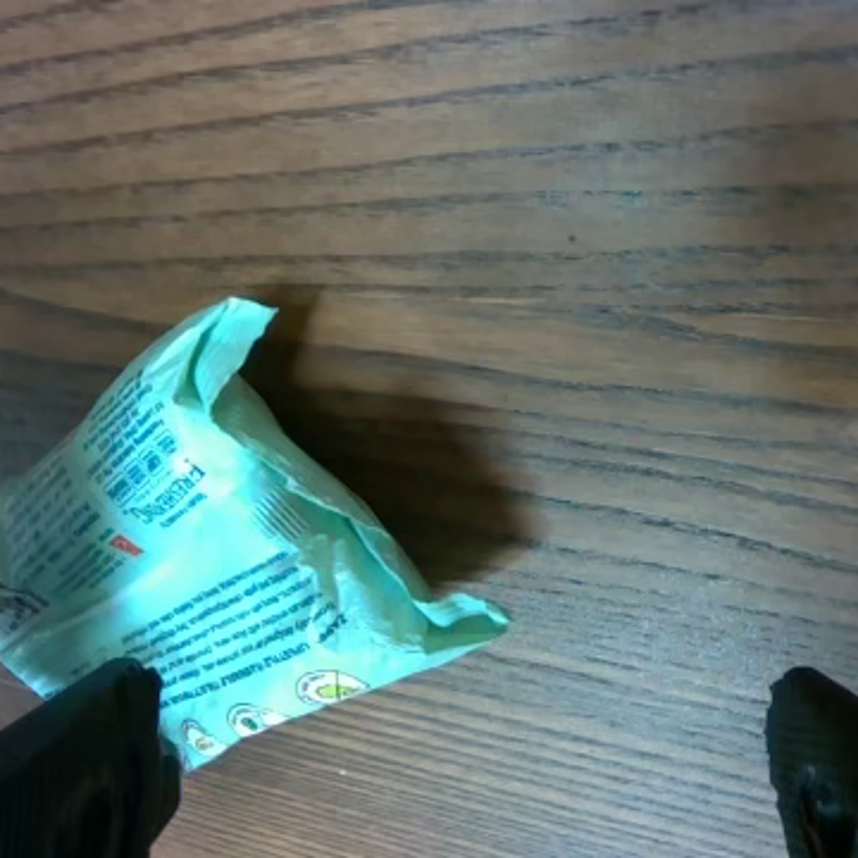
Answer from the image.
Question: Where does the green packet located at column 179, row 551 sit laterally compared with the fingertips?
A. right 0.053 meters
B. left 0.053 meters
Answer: B.

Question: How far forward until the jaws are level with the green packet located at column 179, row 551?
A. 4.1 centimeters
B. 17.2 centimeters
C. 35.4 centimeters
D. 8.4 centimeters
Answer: A.

